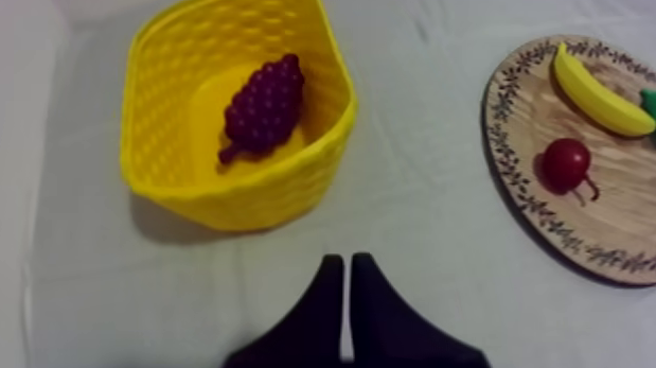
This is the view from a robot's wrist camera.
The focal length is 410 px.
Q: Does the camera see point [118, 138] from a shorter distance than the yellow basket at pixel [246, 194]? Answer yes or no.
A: No
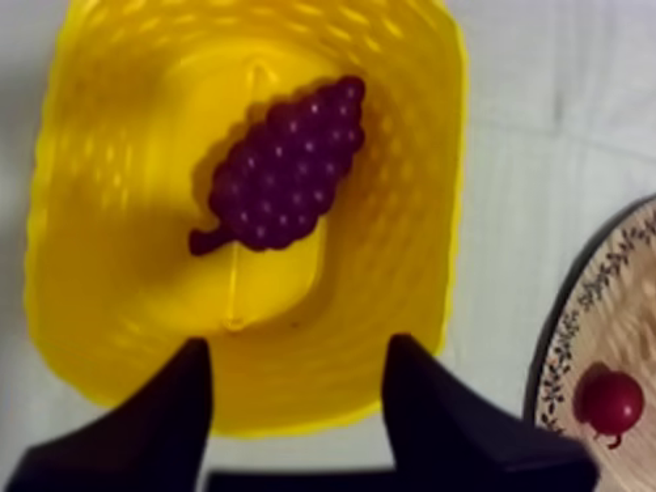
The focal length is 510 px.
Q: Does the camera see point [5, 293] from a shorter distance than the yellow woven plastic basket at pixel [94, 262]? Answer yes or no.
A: No
